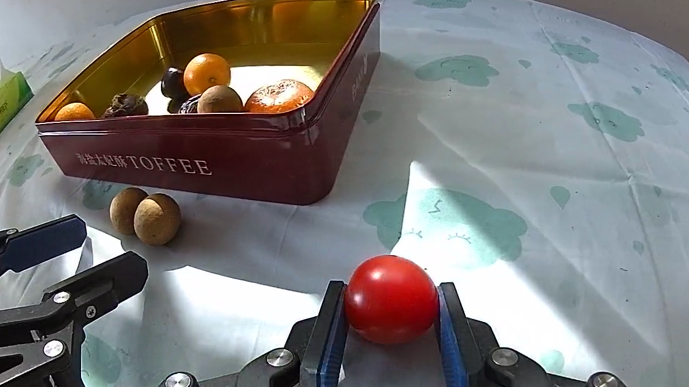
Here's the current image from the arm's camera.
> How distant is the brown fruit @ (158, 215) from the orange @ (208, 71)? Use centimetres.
approx 11.7 cm
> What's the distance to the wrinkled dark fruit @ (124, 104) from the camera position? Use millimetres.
Its depth is about 186 mm.
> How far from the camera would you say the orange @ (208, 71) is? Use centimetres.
Looks like 19.7 cm.
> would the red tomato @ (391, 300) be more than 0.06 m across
No
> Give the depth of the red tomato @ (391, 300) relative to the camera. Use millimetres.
Its depth is about 102 mm.
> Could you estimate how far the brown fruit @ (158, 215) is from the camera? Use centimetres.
I'd say 13.0 cm.
